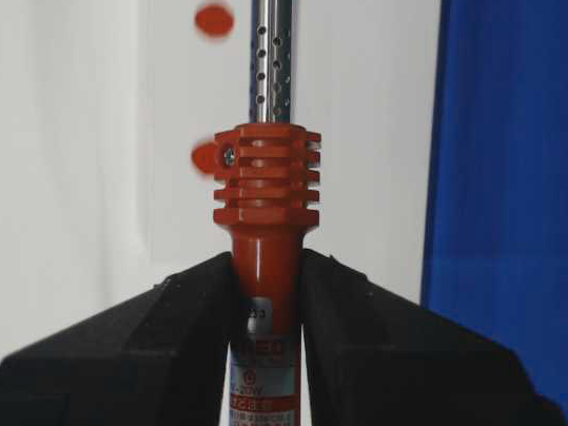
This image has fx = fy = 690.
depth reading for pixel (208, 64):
31.3 cm
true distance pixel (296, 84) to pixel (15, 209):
14.2 cm
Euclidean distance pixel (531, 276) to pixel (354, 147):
12.6 cm
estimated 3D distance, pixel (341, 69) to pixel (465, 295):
13.9 cm
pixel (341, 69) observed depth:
32.8 cm
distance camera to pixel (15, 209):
31.0 cm
